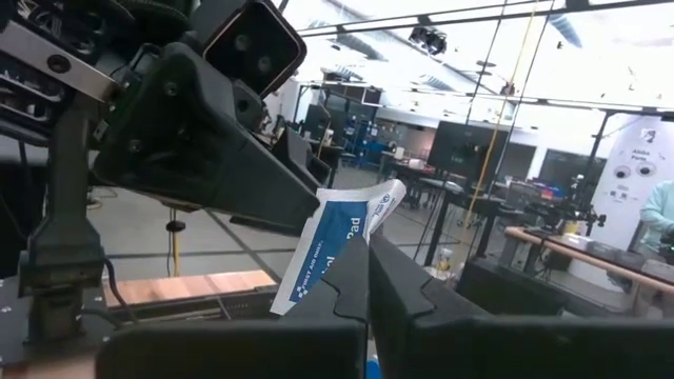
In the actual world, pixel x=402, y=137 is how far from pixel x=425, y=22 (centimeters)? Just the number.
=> 154.5
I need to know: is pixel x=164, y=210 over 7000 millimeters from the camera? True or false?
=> false
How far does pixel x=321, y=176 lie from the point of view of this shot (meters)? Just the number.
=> 0.239
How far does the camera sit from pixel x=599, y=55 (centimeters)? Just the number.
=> 392.1
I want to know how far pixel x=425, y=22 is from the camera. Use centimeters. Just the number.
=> 407.5
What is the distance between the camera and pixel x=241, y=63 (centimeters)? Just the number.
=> 18.5
